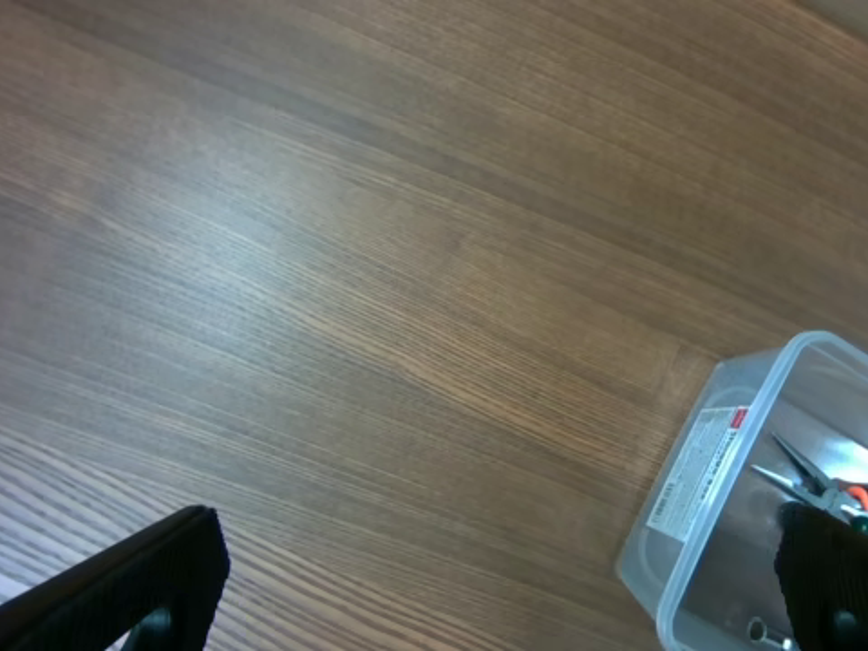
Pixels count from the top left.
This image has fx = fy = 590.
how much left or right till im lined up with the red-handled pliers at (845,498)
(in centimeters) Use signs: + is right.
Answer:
23
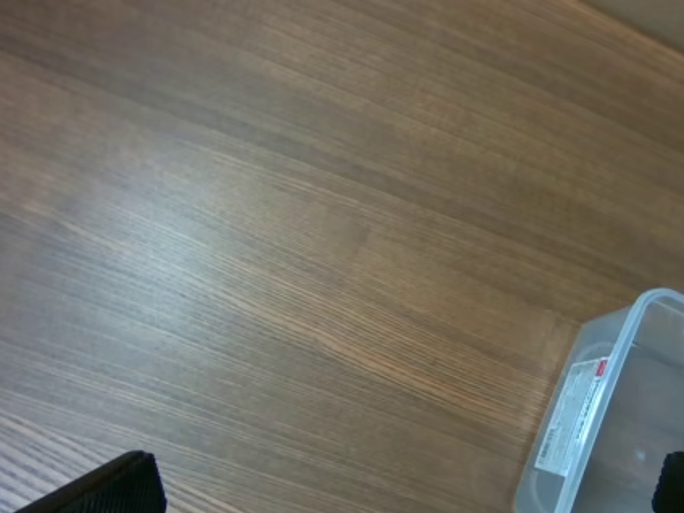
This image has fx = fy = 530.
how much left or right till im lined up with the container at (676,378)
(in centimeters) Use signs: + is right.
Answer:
21
